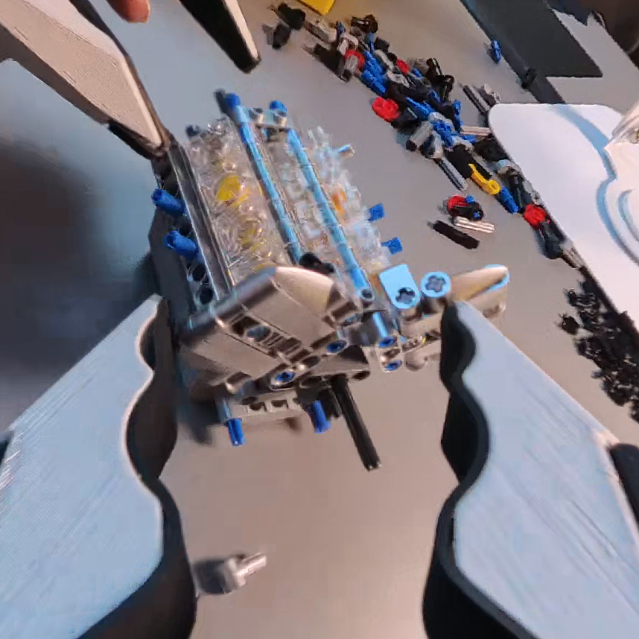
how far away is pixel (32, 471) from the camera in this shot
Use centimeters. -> ~8.4 centimeters.
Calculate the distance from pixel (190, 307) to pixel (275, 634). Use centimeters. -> ~9.8 centimeters.
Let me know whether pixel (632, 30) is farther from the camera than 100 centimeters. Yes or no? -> Yes.
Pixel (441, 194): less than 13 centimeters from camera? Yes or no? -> No.
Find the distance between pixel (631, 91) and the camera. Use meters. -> ~0.507 meters.
